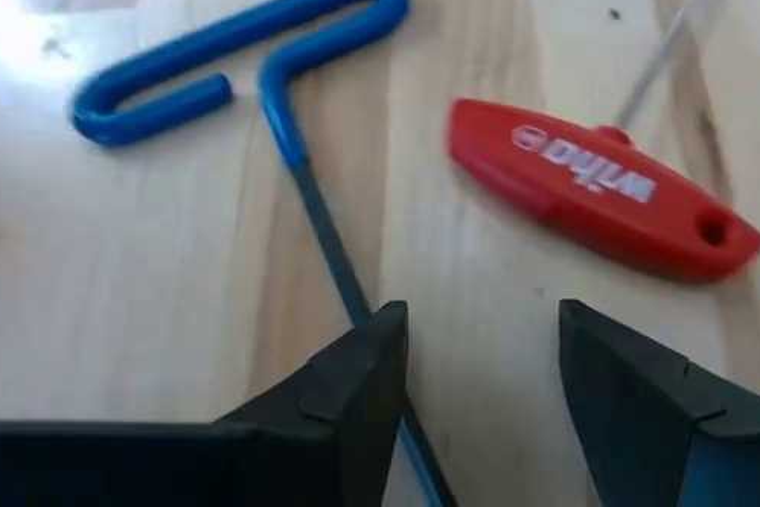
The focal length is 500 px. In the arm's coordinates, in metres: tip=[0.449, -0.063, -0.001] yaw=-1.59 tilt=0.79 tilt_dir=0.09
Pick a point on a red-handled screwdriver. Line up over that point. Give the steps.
Red-handled screwdriver: pixel (564, 169)
Going straight down, the gripper lands at: (489, 326)
Gap right in the image ~ 0.018 m
Gap up in the image ~ 0.031 m
Image right, in the arm's axes = (cos(yaw), sin(yaw)) = (cos(-1.59), sin(-1.59)) = (-0.019, -1.000)
Image up, in the arm's axes = (-sin(yaw), cos(yaw)) = (1.000, -0.019)
Move = gap right * image right + gap up * image up = 0.018 * (-0.019, -1.000) + 0.031 * (1.000, -0.019) = (0.031, -0.019) m
New position = tip + move = (0.449, -0.063) + (0.031, -0.019) = (0.480, -0.082) m
Length of the move = sqrt(0.031**2 + (-0.019)**2) = 0.036 m
Lined up to begin with (within 0.02 m)? 0.036 >= 0.02, so no
